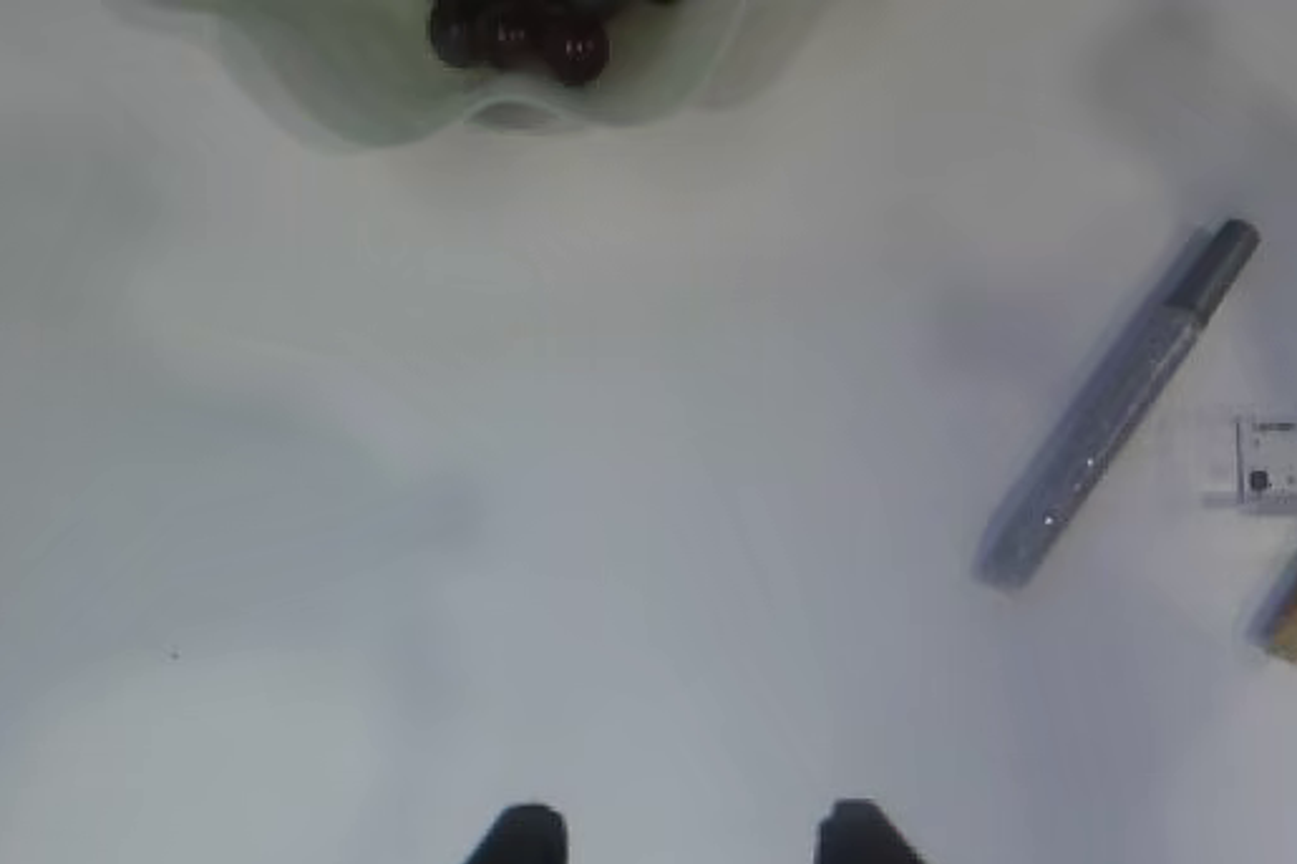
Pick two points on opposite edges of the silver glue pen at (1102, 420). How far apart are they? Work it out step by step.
Physical span ≈ 13.0 cm
Edge pixels: (989, 581), (1242, 223)
Apparent span = sqrt((1242 - 989)^2 + (581 - 223)^2) = 438 px
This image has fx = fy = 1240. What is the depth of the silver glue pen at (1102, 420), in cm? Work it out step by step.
Depth = focal length * physical span / apparent span = 1240 * 13.0 / 438 = 36.8 cm
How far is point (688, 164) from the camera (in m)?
0.371
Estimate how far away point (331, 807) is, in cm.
34.3
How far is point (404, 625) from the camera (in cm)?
35.0
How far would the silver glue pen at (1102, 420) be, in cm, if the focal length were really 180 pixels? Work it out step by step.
Depth = focal length * physical span / apparent span = 180 * 13.0 / 438 = 5.3 cm
